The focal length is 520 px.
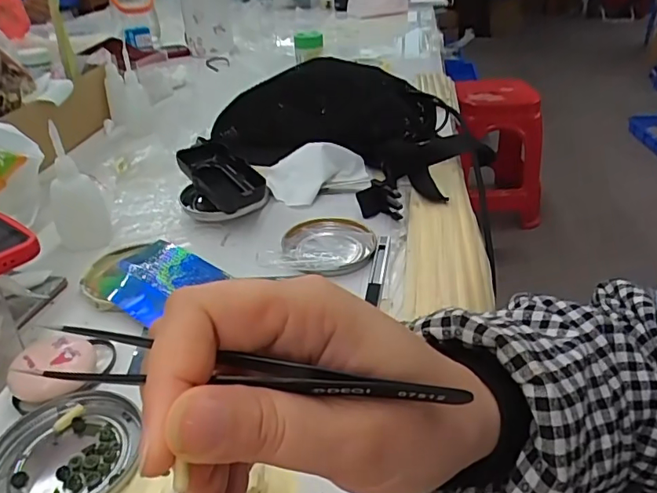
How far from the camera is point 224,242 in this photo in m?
0.464

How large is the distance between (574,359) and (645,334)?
108 millimetres

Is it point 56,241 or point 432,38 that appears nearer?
point 56,241

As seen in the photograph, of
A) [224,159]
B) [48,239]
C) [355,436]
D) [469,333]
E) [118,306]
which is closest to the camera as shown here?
[355,436]

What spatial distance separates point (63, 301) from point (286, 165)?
257 mm

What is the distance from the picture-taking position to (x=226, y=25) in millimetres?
1116

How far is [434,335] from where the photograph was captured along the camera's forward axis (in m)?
0.221

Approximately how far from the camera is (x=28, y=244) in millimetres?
309

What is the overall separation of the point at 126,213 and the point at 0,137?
0.420 ft

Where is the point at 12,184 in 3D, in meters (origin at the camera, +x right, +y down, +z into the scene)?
(-0.268, -0.053, 0.438)

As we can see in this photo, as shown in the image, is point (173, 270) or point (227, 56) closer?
point (173, 270)

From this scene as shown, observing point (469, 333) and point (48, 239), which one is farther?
point (48, 239)

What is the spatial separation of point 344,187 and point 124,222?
8.69 inches

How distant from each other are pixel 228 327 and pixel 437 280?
0.269m

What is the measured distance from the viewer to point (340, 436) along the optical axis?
143mm

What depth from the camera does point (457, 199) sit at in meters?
0.503

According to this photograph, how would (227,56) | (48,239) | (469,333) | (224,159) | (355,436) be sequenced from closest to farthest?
(355,436), (469,333), (48,239), (224,159), (227,56)

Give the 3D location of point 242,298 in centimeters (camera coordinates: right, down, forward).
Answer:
(-2.4, 1.5, 14.6)

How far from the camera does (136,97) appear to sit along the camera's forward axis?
69.8 centimetres

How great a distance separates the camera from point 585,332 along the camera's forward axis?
0.272m

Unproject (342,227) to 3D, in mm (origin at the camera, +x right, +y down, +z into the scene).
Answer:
(13, -17, 464)

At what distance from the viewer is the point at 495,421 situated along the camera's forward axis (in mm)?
188

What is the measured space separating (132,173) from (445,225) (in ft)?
1.158
